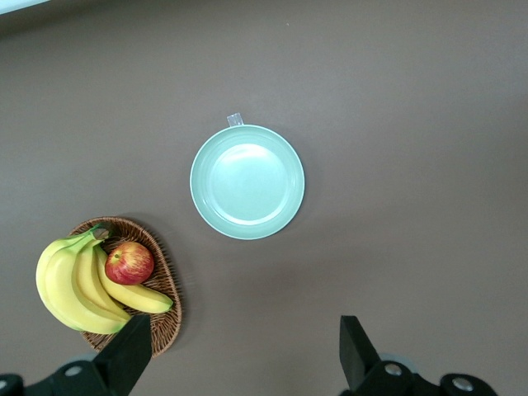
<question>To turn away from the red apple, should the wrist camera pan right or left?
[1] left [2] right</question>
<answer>2</answer>
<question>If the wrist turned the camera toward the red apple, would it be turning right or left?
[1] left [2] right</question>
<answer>1</answer>
